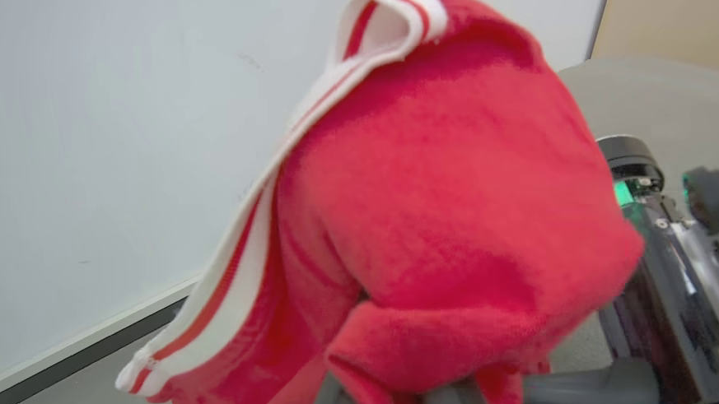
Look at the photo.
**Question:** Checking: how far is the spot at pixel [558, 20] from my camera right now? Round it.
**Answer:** It's roughly 1.35 m from the lens.

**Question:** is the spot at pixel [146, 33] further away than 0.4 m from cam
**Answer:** yep

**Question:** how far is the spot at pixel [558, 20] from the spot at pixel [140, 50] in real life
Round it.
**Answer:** About 1.28 m apart.

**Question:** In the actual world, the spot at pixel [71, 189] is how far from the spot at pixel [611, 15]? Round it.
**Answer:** It comes to 1.55 m.

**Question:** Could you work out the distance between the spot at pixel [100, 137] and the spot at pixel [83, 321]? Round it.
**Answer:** It's about 0.32 m.

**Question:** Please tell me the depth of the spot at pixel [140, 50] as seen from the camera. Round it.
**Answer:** That's 0.62 m.

